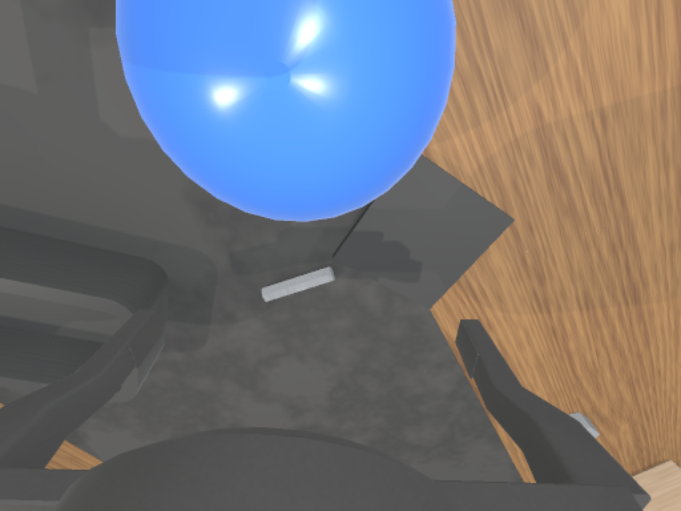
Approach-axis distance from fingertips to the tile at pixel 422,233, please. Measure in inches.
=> Around 1.3 inches.
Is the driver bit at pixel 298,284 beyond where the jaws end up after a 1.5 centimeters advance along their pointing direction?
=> Yes.
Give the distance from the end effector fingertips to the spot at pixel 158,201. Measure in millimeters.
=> Around 74 millimeters.
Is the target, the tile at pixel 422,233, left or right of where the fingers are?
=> Right.
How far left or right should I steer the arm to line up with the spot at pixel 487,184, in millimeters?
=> Right: 68 millimeters.
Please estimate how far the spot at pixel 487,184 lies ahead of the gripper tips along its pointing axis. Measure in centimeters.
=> Around 3.8 centimeters.
